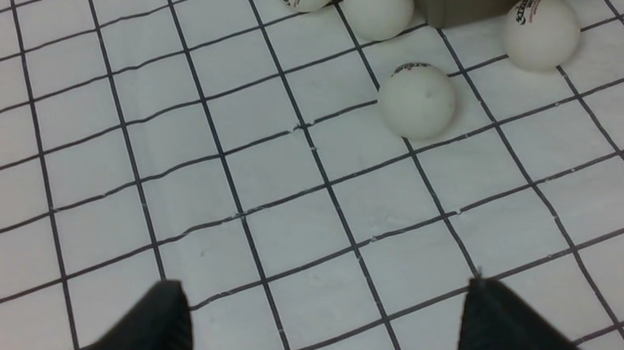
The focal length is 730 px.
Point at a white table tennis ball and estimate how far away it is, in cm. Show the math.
Location: (542, 22)
Edges: (503, 32), (580, 32)
Apparent size = 580 - 503 = 77 px
Real size ≈ 3.9 cm
Depth = focal length · real size / apparent size = 730 · 3.9 / 77 = 37.0 cm
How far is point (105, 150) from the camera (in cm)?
41.2
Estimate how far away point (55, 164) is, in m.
0.410
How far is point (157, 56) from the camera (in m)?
0.443
